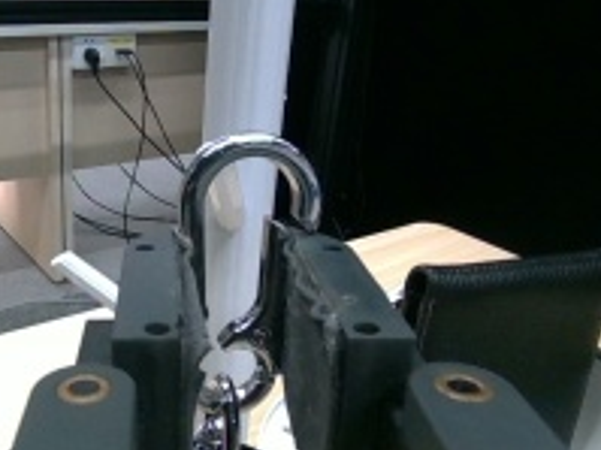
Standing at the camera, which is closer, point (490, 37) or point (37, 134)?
point (490, 37)

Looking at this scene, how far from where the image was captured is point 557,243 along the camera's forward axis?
4.057 feet

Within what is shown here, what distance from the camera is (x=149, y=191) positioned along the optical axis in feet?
7.606

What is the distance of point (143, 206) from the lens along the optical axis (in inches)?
94.73

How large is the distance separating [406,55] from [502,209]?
1.196ft

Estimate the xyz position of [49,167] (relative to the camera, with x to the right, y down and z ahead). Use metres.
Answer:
(-0.679, -0.157, 1.697)

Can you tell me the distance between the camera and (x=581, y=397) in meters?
0.326

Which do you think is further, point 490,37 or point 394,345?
point 490,37

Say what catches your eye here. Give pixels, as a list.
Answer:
- metal key ring (246, 185)

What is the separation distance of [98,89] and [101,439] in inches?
69.58

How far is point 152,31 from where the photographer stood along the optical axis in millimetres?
1641

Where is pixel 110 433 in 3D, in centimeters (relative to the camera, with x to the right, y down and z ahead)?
(-1.8, 2.0, 6.0)

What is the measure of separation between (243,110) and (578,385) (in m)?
0.230

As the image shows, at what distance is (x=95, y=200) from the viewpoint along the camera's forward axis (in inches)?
89.48

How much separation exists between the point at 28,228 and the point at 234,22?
2108mm

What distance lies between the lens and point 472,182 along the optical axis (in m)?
1.337

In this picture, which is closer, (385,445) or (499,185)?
(385,445)

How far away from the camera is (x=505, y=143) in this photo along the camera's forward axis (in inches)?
50.12
